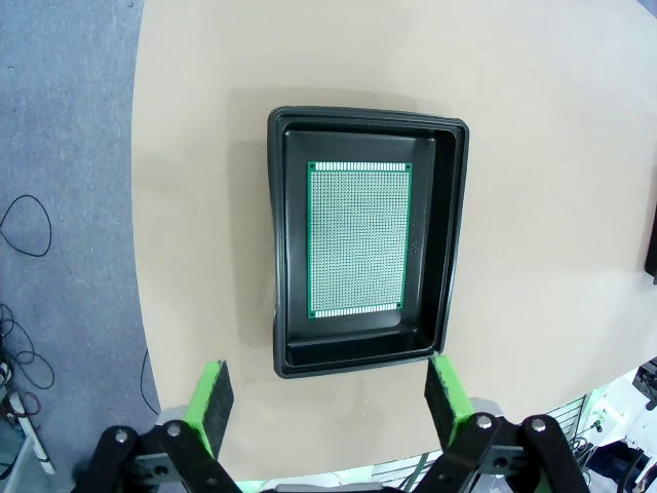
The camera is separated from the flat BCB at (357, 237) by 10.7 inches.
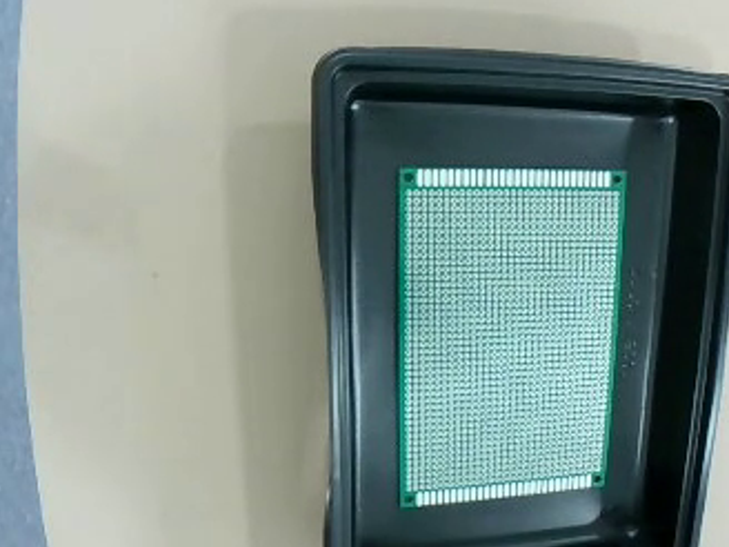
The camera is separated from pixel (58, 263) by 9.6 inches.
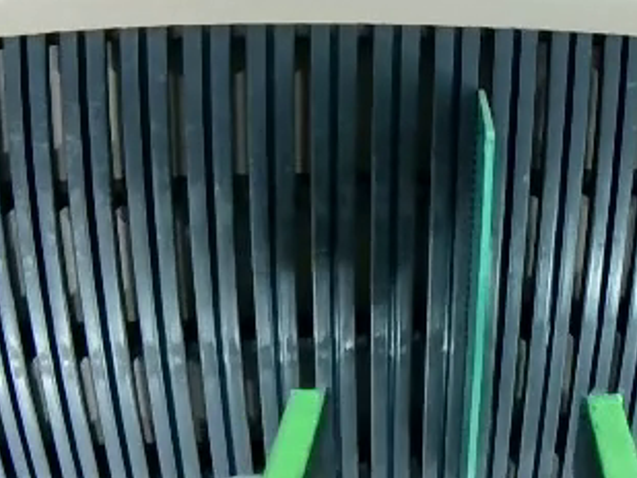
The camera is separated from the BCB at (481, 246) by 7.2 inches.
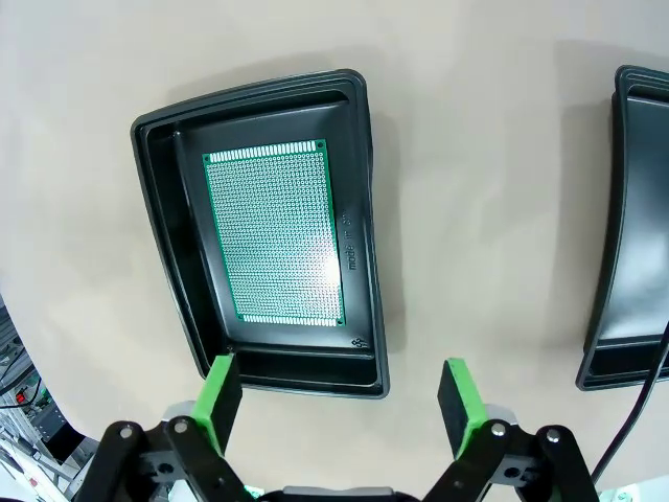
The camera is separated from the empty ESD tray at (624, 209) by 5.8 inches.
